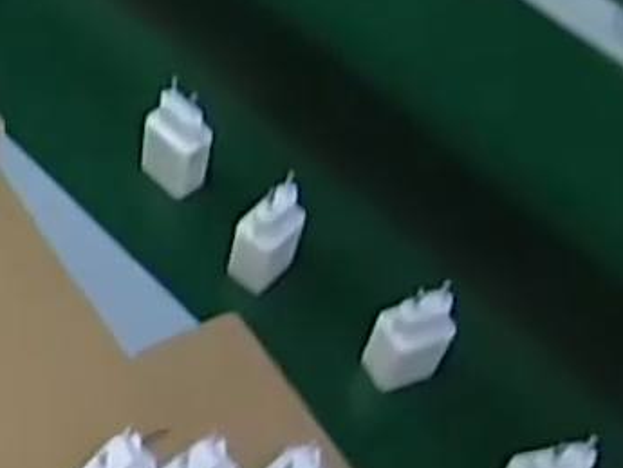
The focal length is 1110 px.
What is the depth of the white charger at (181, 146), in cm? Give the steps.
Endpoints: (182, 89), (168, 196)
Real span ≈ 6.9 cm
Apparent span = √((182 − 168)² + (196 − 89)²) = 108 px
Depth = focal length × real span / apparent span = 1110 × 6.9 / 108 = 70.9 cm
